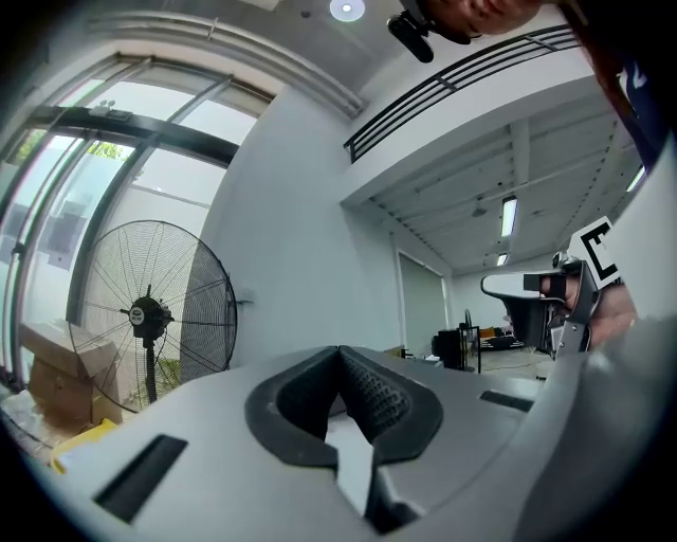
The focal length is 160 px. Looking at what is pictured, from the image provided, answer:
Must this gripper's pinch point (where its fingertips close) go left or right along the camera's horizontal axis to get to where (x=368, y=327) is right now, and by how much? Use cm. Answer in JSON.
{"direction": "right", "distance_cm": 36.6}

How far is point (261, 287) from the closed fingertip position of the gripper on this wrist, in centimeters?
112.6

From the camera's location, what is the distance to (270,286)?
1.137 m

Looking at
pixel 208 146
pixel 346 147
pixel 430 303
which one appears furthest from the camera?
pixel 430 303

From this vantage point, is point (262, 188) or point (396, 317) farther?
point (396, 317)

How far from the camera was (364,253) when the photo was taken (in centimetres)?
202.8

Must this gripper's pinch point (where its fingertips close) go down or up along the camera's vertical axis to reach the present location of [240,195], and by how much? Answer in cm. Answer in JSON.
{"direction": "up", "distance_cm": 63.2}

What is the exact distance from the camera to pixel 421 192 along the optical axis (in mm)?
2022

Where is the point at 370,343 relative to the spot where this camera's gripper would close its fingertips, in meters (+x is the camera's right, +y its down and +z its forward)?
(0.392, 0.836, 1.625)

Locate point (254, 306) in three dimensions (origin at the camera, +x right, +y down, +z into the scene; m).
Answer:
(-0.568, 0.273, 1.024)

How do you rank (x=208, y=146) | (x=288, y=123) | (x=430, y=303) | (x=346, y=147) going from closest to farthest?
(x=208, y=146) < (x=288, y=123) < (x=346, y=147) < (x=430, y=303)

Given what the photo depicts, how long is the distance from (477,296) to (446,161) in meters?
4.859

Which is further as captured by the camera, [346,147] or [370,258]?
[346,147]

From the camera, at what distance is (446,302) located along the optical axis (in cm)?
476.6

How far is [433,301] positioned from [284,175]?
4420 mm

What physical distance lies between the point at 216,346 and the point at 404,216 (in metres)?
2.996

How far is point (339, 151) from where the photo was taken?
88.66 inches

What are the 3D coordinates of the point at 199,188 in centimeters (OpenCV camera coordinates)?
(-130.4, -74.7, 115.6)

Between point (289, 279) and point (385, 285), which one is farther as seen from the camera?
point (385, 285)

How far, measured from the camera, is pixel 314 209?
1610 mm

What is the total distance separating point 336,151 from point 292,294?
2.285 meters

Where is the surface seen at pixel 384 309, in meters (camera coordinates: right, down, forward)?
(0.648, 0.572, 2.065)

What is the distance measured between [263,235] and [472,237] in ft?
13.810

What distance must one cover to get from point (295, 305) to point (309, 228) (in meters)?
0.740

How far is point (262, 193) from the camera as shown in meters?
1.248

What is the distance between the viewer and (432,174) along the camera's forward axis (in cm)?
169.2

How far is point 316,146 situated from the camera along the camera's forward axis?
1.906 meters
